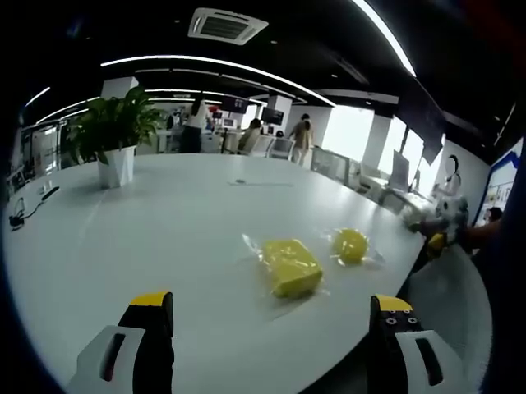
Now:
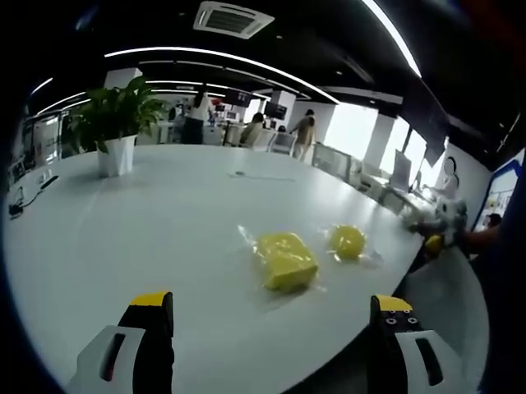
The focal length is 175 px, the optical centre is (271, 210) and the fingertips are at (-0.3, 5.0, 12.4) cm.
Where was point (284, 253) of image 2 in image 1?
[289, 260]
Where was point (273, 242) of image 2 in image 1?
[277, 249]
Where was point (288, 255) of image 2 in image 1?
[292, 262]
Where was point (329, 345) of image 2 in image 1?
[336, 348]
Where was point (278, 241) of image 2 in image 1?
[282, 248]
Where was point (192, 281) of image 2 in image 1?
[197, 290]
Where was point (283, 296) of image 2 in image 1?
[291, 302]
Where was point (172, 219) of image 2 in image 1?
[175, 229]
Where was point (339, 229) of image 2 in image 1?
[342, 234]
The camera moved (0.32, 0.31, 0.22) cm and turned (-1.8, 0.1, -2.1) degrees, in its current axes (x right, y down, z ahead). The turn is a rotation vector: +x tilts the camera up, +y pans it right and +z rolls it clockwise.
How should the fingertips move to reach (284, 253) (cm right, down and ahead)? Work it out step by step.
Same point in image 1: (289, 260)
Lens distortion: small
Corrected for the turn = (289, 260) rotated by (1.8, -0.1, 2.1) degrees = (287, 255)
Parallax in x = 287 - 284 = 3 px, too small to triangulate
Depth by eye: about 24.9 cm
Right of the camera: about 1.9 cm
Down from the camera: about 6.3 cm
From the fingertips = (right, down, depth) - fingertips = (1.9, 6.3, 24.9) - (-0.3, 5.0, 12.4) = (2.2, 1.3, 12.5) cm
Between the fingers? no
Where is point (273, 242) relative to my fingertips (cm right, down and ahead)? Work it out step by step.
Same point in image 1: (277, 249)
Lens distortion: small
Corrected for the turn = (277, 249) rotated by (1.8, -0.1, 2.1) degrees = (275, 243)
Parallax in x = 275 - 273 = 2 px, too small to triangulate
Depth by eye: about 26.8 cm
Right of the camera = (x - centre x) * depth / focal length = (273 - 271) * 26.8 / 175 = 0.3 cm
Down from the camera = (y - centre y) * depth / focal length = (242 - 210) * 26.8 / 175 = 4.9 cm
From the fingertips = (right, down, depth) - fingertips = (0.3, 4.9, 26.8) - (-0.3, 5.0, 12.4) = (0.6, -0.1, 14.4) cm
Between the fingers? no
